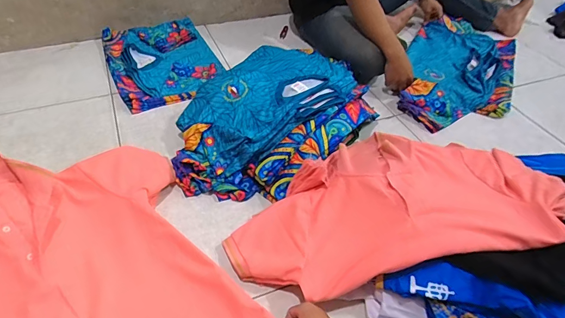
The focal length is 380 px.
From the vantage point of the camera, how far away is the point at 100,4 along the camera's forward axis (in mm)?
1341

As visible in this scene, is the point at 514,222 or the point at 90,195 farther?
the point at 90,195

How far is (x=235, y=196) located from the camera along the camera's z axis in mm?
880

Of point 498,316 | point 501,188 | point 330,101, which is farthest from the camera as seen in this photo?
point 330,101

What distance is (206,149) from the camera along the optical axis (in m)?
0.928

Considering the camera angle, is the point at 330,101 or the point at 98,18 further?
the point at 98,18

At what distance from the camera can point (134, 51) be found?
1.303m

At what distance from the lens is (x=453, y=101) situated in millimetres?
1161

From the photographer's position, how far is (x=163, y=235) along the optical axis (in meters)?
0.758

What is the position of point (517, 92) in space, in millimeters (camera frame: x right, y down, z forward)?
(782, -220, 1269)

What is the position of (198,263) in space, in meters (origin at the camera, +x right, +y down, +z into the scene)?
(-0.161, 0.201, 0.717)

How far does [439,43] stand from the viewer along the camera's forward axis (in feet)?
4.636

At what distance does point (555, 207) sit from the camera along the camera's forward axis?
73.1 cm

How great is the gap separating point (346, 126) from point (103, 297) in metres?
0.631

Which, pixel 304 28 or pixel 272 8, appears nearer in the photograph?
pixel 304 28

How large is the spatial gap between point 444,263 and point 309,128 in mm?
401

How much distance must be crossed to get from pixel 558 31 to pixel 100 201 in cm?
181.1

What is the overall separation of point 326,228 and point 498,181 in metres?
0.363

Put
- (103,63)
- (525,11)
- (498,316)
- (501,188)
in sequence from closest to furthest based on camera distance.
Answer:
1. (498,316)
2. (501,188)
3. (103,63)
4. (525,11)

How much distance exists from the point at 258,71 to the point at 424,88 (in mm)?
522

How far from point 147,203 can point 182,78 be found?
540 millimetres

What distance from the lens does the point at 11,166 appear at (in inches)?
29.07

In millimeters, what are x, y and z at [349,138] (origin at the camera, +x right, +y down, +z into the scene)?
(175, -53, 985)
